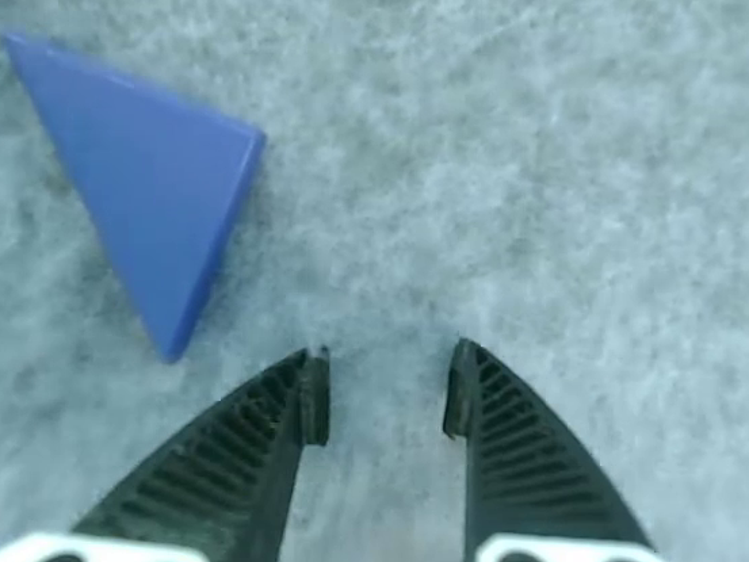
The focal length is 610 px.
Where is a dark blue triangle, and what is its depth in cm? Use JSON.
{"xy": [159, 167], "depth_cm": 10.5}
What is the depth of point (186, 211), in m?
0.106
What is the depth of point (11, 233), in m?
0.115
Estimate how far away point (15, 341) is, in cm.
11.7
